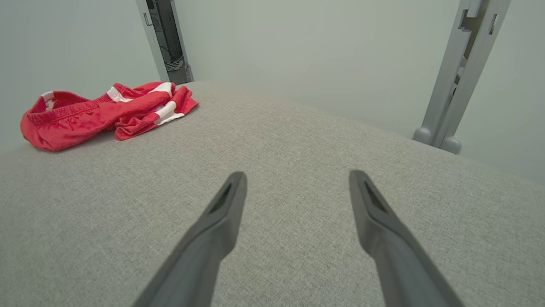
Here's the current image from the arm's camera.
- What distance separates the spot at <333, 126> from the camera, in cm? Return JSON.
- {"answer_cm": 39.5}
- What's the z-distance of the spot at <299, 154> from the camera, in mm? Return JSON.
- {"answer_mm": 325}
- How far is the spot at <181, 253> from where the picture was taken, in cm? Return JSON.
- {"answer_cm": 7.1}
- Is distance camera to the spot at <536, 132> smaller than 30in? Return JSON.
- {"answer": true}
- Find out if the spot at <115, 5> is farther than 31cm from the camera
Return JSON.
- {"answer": true}
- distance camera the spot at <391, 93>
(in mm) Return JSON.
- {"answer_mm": 631}
